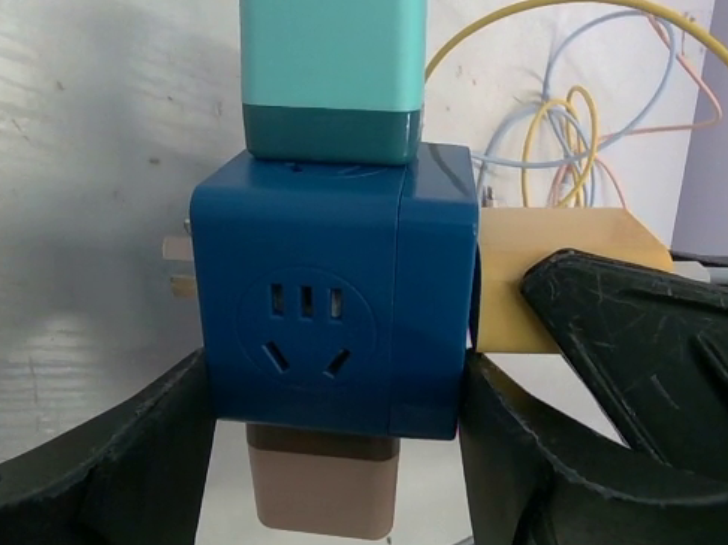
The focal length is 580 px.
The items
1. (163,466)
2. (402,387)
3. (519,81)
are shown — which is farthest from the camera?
(519,81)

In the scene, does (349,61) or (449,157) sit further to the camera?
(449,157)

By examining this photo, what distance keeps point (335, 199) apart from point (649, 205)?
0.53 m

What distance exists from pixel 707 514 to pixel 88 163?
0.541 ft

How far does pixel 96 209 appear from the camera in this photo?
0.17 metres

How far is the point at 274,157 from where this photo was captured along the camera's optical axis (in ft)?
0.44

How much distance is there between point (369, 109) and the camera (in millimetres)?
126

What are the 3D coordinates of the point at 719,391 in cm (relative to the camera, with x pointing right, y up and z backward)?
(7.0, -2.4, -11.3)

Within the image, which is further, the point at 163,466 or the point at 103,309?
the point at 103,309

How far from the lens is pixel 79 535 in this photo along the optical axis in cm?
7.5

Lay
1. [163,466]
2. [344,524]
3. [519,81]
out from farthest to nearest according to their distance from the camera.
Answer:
[519,81] → [344,524] → [163,466]

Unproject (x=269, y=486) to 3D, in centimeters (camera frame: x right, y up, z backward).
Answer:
(-2.4, -5.5, -15.2)

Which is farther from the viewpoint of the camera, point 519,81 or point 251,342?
point 519,81

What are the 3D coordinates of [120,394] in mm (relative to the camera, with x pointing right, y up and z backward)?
(-75, -38, -181)

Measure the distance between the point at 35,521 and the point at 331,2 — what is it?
103 mm

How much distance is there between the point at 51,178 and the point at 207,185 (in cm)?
6.4

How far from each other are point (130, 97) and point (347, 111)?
3.08 inches

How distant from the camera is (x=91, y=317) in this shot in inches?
6.71

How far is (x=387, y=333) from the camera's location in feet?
0.40

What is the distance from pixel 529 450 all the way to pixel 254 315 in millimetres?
64

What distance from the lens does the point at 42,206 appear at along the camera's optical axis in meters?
0.15

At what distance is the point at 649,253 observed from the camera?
0.13m

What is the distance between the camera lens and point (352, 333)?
0.404 feet
